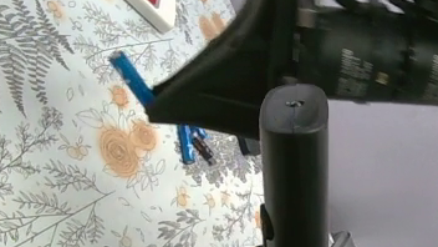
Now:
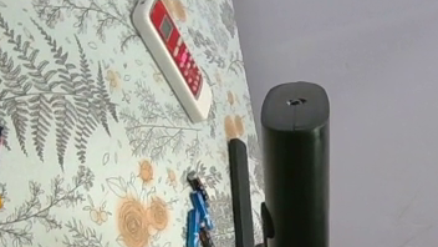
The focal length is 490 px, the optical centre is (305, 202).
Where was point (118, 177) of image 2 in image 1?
[89, 109]
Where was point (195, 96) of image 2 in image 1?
[155, 5]
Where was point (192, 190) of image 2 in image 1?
hidden
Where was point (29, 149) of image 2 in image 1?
out of view
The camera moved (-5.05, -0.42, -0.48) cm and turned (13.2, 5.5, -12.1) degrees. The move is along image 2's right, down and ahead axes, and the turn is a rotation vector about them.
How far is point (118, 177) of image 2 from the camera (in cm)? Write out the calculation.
Match in image 1: (89, 109)
Lens distortion: small
Without the rotation = (89, 109) rotated by (-13.2, -5.5, 12.1) degrees = (51, 172)
Disparity in x = 51 - 118 = -67 px
Pixels from centre = 51 - 305 = -254 px
Depth = (focal length * move right - pixels from centre * move ahead) / disparity = (490 * (-5.05) - (-254) * (-0.48)) / (-67) = (-2474.5 - 121.92) / (-67) = -2596.42 / (-67) = 38.8 cm
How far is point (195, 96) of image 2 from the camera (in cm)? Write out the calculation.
Match in image 1: (155, 5)
Lens distortion: small
Without the rotation = (155, 5) rotated by (-13.2, -5.5, 12.1) degrees = (146, 92)
Disparity in x = 146 - 195 = -49 px
Pixels from centre = 146 - 305 = -159 px
Depth = (focal length * move right - pixels from centre * move ahead) / disparity = (490 * (-5.05) - (-159) * (-0.48)) / (-49) = (-2474.5 - 76.32) / (-49) = -2550.82 / (-49) = 52.1 cm
